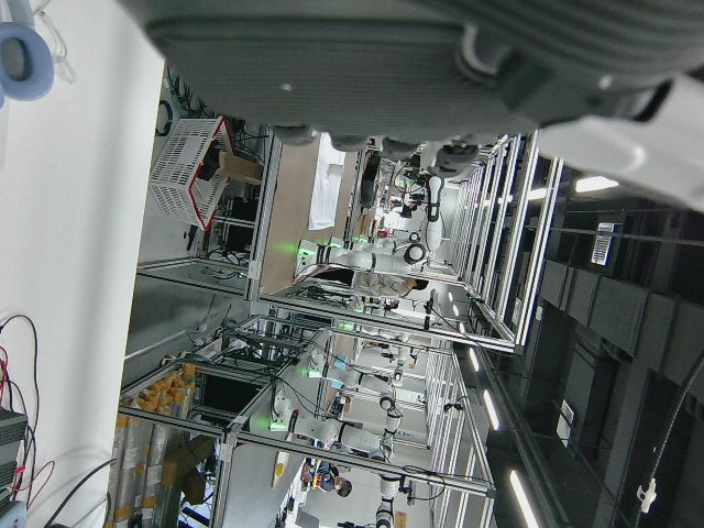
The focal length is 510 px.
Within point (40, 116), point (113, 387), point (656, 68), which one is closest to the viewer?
point (656, 68)

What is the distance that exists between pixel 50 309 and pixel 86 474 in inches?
14.31

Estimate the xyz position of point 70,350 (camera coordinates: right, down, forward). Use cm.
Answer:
(-53.8, 16.8, 96.6)

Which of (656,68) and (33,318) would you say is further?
(33,318)

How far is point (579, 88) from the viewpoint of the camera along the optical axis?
0.278 ft

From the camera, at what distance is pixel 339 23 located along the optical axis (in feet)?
0.288

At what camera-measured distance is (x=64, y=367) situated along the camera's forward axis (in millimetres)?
960

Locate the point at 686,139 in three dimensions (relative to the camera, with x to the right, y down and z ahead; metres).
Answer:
(0.064, -0.024, 0.098)

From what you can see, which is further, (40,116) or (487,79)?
(40,116)

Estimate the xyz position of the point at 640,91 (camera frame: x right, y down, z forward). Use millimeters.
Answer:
(49, -29, 87)

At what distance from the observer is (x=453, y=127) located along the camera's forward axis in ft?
0.366

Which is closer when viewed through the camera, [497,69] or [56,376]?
[497,69]

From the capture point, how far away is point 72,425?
98.9cm

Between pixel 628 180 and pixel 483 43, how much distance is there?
50mm

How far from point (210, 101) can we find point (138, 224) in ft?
3.321

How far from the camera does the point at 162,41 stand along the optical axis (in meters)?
0.098

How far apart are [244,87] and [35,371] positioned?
3.321 ft

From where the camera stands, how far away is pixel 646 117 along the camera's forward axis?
0.096 m

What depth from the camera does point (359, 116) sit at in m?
0.111

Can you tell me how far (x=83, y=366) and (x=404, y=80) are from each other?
1.067 m

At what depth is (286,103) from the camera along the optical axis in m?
0.111

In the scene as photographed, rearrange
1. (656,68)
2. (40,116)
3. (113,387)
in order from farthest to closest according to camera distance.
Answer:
(113,387) > (40,116) > (656,68)

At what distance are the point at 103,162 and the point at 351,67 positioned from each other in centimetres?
98.9
